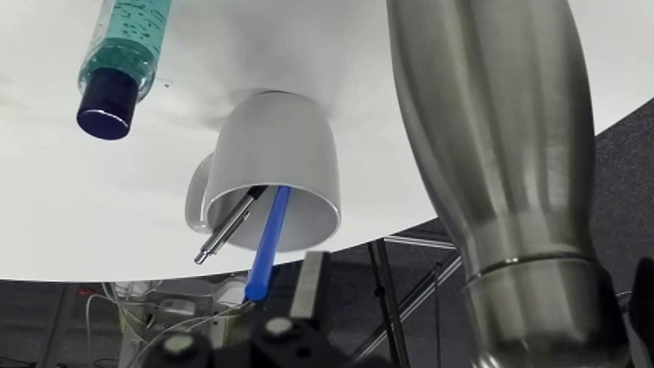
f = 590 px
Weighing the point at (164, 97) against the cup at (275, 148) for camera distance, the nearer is the cup at (275, 148).
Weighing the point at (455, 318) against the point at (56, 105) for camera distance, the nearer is the point at (56, 105).
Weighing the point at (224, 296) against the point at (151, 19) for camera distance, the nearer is the point at (151, 19).
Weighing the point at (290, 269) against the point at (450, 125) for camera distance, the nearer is the point at (450, 125).
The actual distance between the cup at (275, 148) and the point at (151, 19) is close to 0.11 m.
